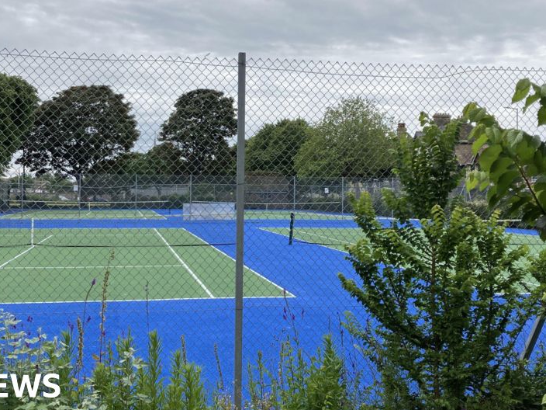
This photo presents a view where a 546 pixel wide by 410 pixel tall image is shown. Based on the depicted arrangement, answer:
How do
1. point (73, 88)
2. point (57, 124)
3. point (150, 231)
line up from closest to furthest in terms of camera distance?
point (73, 88) < point (57, 124) < point (150, 231)

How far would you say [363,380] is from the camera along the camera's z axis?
19.0ft

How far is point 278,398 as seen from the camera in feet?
14.7

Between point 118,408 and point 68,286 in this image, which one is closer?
point 118,408

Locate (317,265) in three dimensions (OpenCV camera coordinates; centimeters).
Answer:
(128, 174, 1646)

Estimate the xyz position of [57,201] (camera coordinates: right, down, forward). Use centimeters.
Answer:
(-435, -7, 1108)

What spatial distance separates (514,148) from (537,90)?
0.16 m

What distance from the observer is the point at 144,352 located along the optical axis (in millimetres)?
6716

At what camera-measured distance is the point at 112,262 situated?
1746 cm

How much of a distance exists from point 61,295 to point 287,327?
537cm

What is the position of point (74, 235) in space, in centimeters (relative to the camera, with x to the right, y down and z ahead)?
(-926, 143, 2554)

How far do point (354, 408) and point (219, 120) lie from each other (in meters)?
3.07

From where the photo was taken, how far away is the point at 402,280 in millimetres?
3675

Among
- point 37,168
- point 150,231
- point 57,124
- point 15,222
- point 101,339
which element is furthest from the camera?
point 150,231

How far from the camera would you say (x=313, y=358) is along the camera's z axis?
3.68 m

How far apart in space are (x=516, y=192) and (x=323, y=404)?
230 cm

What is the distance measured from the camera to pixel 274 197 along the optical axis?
16.1 m

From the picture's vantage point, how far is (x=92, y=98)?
5.98 metres

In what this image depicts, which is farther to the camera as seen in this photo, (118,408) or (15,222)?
(15,222)

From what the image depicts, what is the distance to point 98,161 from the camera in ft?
20.5

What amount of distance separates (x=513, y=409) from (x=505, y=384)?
39 centimetres

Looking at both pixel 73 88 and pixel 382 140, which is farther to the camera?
pixel 382 140

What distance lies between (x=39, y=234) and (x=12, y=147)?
847 inches
